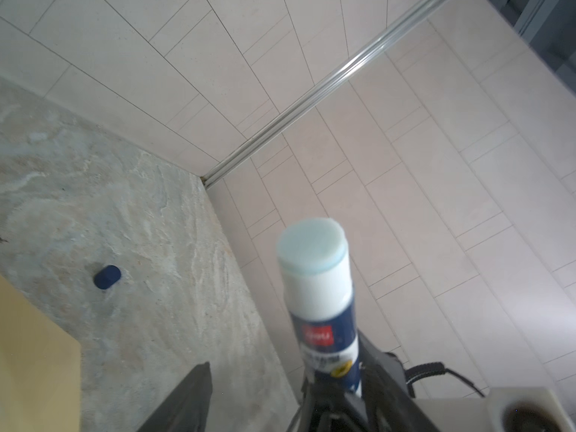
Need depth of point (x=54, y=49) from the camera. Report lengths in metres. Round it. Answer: about 0.44m
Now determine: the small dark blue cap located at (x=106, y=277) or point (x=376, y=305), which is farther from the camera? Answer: point (x=376, y=305)
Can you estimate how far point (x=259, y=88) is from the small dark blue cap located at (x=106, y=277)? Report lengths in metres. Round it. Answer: about 0.57m
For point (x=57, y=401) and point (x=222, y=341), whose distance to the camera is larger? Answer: point (x=222, y=341)
